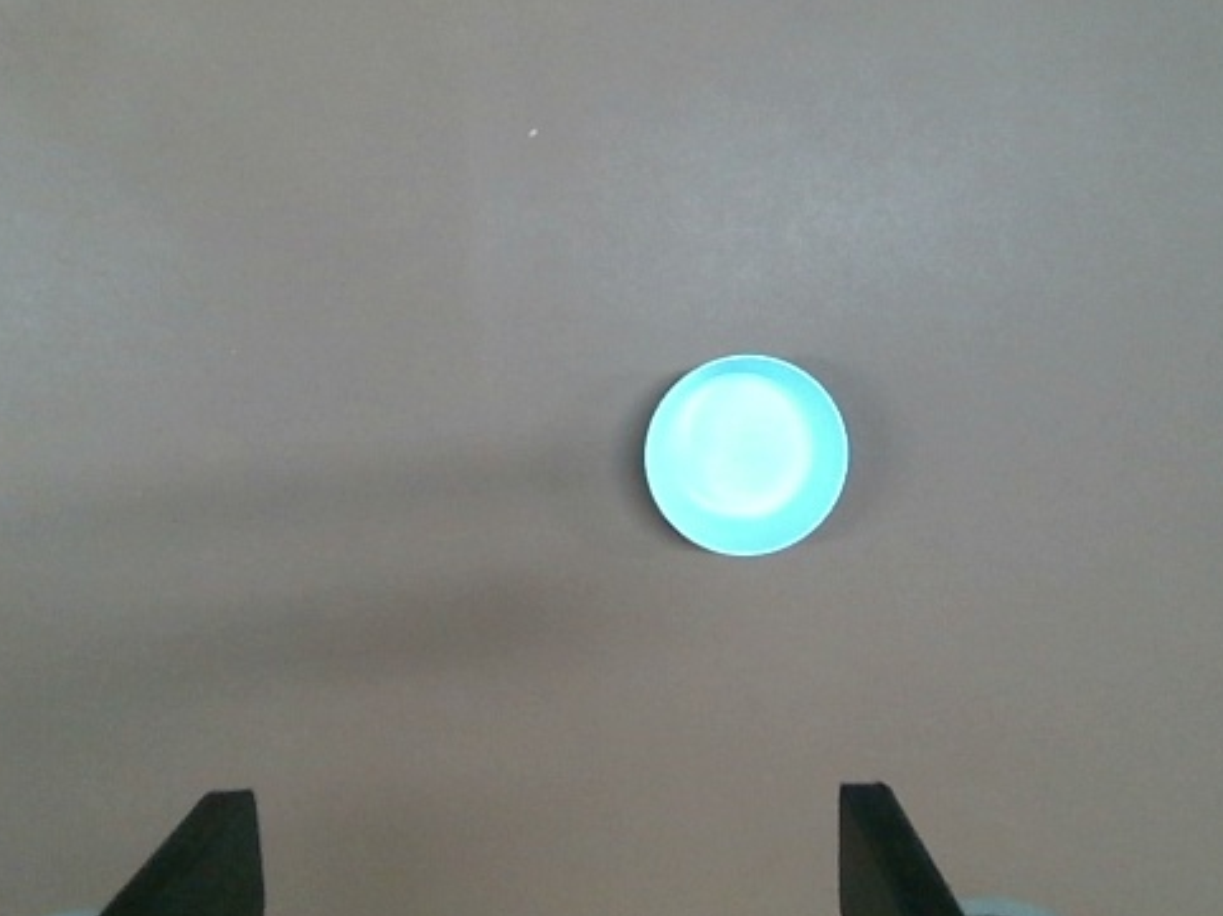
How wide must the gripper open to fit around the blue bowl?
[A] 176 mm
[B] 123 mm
B

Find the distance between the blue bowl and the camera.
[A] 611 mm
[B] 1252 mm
A

